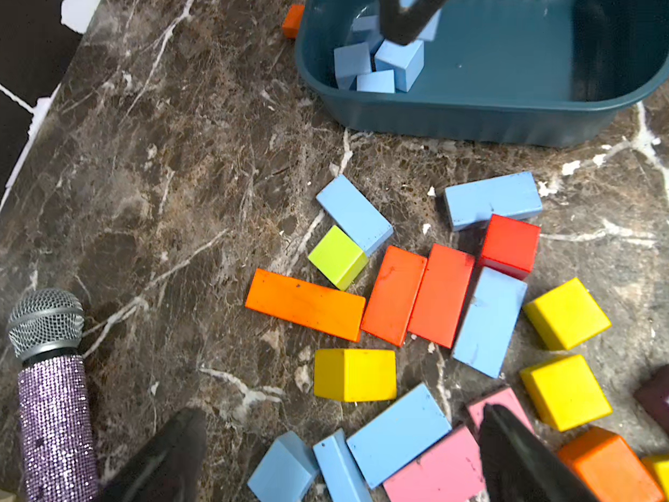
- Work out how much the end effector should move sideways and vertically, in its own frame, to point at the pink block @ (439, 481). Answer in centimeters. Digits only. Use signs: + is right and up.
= 6.0, -13.3
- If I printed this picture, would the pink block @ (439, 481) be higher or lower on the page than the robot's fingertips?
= lower
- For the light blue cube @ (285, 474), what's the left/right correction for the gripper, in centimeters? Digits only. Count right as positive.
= -2.9
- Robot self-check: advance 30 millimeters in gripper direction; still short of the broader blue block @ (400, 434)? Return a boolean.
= true
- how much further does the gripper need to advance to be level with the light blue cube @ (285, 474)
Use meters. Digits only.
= 0.064
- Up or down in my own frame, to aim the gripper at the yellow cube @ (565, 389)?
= down
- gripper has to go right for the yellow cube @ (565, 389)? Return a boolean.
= true
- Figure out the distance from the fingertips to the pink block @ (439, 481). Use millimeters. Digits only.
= 158
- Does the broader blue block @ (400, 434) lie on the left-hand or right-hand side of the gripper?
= right
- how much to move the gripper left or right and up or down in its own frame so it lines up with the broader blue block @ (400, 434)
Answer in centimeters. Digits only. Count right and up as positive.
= 4.0, -12.2
